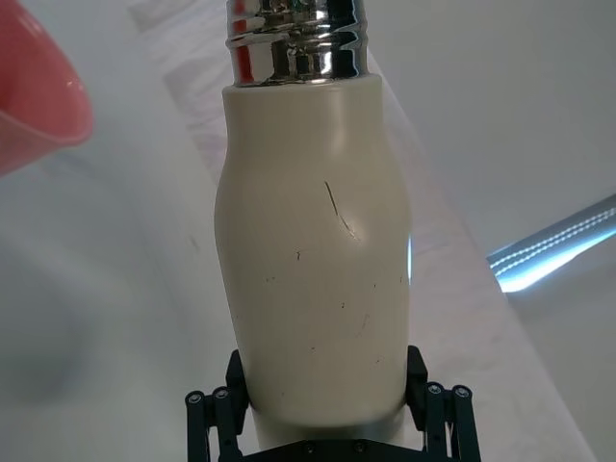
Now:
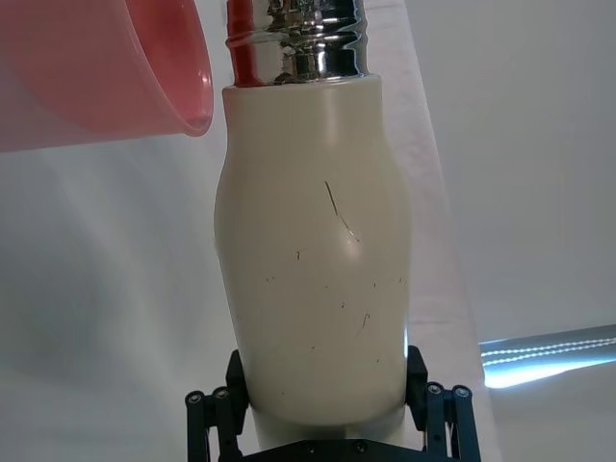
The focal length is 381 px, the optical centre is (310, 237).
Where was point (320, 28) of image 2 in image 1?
moved
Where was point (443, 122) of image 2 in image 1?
[385, 53]
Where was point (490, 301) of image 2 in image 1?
[487, 212]
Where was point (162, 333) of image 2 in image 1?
[153, 337]
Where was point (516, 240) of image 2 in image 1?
[493, 144]
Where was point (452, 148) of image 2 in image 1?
[402, 75]
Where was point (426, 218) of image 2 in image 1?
[394, 152]
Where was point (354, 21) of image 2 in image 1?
on the gripper
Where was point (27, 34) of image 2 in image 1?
out of view
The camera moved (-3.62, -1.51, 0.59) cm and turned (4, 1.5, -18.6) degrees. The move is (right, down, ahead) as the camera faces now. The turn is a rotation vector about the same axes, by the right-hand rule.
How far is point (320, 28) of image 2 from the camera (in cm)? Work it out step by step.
Match in image 1: it moved, so can't triangulate
Depth ≈ 9.2 cm
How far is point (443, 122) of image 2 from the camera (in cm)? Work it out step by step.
Match in image 1: (385, 53)
Lens distortion: small
With the camera's turn undone = (385, 53) rotated by (-4, -1.5, 18.6) degrees = (422, 116)
Shift in x = 422 - 443 = -21 px
Pixels from centre = 422 - 310 = 112 px
Depth = (focal length · move right - pixels from centre · move ahead) / shift = (381 · (-3.62) - 112 · 0.59) / (-21) = (-1379.22 - 66.08) / (-21) = -1445.3 / (-21) = 68.8 cm
